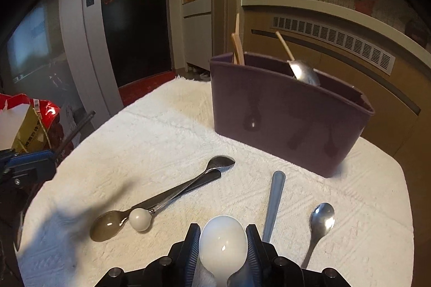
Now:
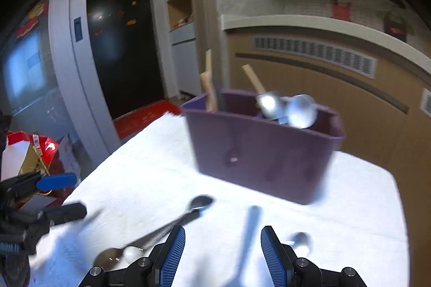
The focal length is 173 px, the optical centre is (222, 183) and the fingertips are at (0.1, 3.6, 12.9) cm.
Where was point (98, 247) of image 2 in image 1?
[98, 211]
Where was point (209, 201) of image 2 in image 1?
[228, 162]
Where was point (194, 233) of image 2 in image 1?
[212, 195]
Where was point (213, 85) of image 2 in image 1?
[241, 45]
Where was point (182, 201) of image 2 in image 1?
[198, 161]
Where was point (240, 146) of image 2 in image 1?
[264, 109]
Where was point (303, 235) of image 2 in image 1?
[328, 206]
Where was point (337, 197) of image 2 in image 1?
[356, 176]
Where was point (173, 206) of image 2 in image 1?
[187, 166]
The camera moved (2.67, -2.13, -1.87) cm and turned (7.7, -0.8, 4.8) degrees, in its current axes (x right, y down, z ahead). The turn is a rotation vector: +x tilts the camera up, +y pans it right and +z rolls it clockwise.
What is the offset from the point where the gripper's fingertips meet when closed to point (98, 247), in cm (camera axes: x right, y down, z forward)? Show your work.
Same point in image 1: (98, 211)
Lens distortion: too large to triangulate
Depth ≈ 17.6 cm
Right of the camera ≈ -16.7 cm
Down from the camera ≈ 8.7 cm
Offset = (right, down, depth) - fingertips = (-16.7, 8.7, 17.6) - (0.1, 3.6, 12.9) = (-16.8, 5.1, 4.7) cm
Would closing now pinch that exact spot? no
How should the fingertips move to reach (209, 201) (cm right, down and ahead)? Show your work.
Same point in image 1: (228, 162)
Lens distortion: small
With the camera's turn undone = (228, 162) rotated by (-7.7, 0.8, -4.8) degrees = (230, 185)
Parallax in x = 230 - 209 = 21 px
Pixels from centre = 230 - 222 = 8 px
Depth = (focal length · move right - pixels from centre · move ahead) / parallax = (173 · 2.67 - 8 · (-1.87)) / 21 = (461.91 - (-14.96)) / 21 = 476.87 / 21 = 22.7 cm
Right of the camera = (x - centre x) · depth / focal length = (209 - 222) · 22.7 / 173 = -1.7 cm
Down from the camera = (y - centre y) · depth / focal length = (201 - 183) · 22.7 / 173 = 2.4 cm
Offset = (right, down, depth) - fingertips = (-1.7, 2.4, 22.7) - (0.1, 3.6, 12.9) = (-1.8, -1.2, 9.8) cm
Would closing now pinch that exact spot? no
